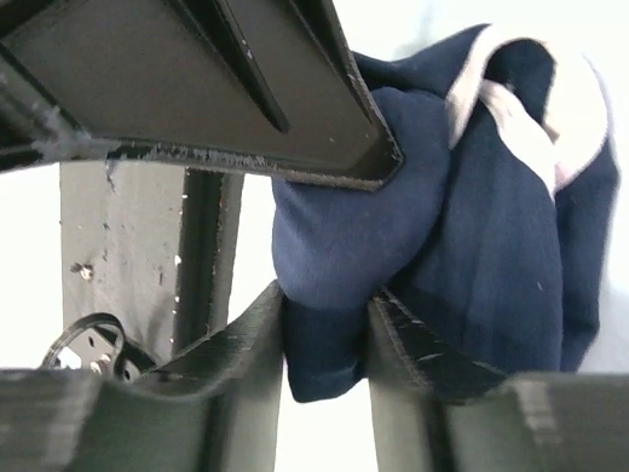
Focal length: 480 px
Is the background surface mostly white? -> Yes, the background surface is mostly white.
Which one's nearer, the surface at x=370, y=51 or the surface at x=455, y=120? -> the surface at x=455, y=120
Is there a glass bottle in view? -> No, there is no glass bottle in view.
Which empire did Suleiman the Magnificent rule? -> The Ottoman Empire
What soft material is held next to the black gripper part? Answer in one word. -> Fabric
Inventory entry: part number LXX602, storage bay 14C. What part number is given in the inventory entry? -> LXX602
